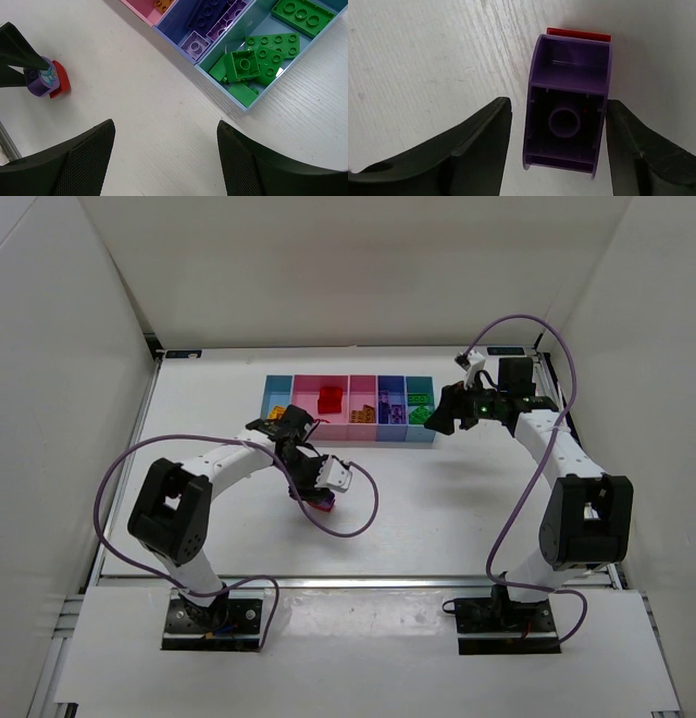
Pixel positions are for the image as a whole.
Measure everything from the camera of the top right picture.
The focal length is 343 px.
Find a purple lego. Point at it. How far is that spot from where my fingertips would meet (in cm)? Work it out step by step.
Where the fingertips would meet: pixel (557, 107), depth: about 14.9 cm
Purple lego: pixel (565, 117), depth: about 14.3 cm
Forward = object depth - fingertip depth = 14.3 - 14.9 = -0.6 cm
Right of the fingertips: about 0.4 cm
Down from the fingertips: about 0.4 cm
Straight-line distance = sqrt(forward^2 + right^2 + down^2) = sqrt((-0.6)^2 + 0.4^2 + 0.4^2) = 0.8 cm
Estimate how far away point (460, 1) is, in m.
0.193
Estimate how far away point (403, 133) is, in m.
0.217
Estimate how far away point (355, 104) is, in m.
0.215
